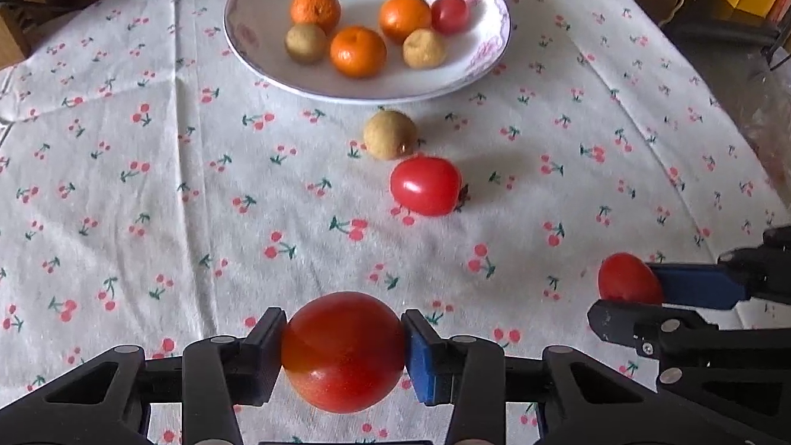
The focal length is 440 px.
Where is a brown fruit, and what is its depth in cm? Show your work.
Position in the image: (388, 135)
Opposite edges: (362, 135), (417, 135)
Size in pixels = 417 - 362 = 55 px
Physical size ≈ 2.9 cm
Distance from the camera = focal length · physical size / size in pixels = 440 · 2.9 / 55 = 23.2 cm
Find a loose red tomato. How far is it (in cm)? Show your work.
Position in the image: (425, 184)
Opposite edges: (389, 177), (460, 193)
Size in pixels = √((460 - 389)² + (193 - 177)²) = 73 px
Physical size ≈ 3.5 cm
Distance from the camera = focal length · physical size / size in pixels = 440 · 3.5 / 73 = 21.1 cm
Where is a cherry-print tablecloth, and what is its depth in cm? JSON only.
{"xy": [111, 172], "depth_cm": 23.8}
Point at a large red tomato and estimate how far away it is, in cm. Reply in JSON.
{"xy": [344, 369], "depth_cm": 12.3}
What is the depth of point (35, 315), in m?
0.194
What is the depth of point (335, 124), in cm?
25.4
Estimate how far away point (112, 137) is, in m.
0.250
